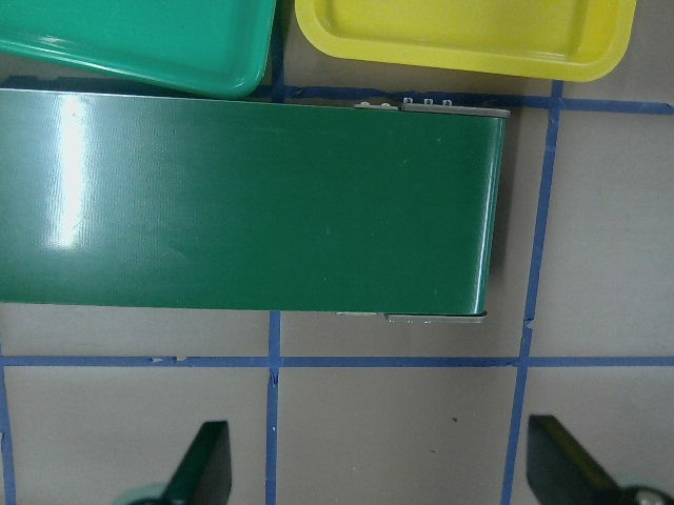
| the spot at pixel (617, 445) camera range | 500 millimeters |
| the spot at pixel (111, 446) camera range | 460 millimeters |
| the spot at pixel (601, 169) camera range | 436 millimeters |
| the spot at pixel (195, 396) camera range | 455 millimeters |
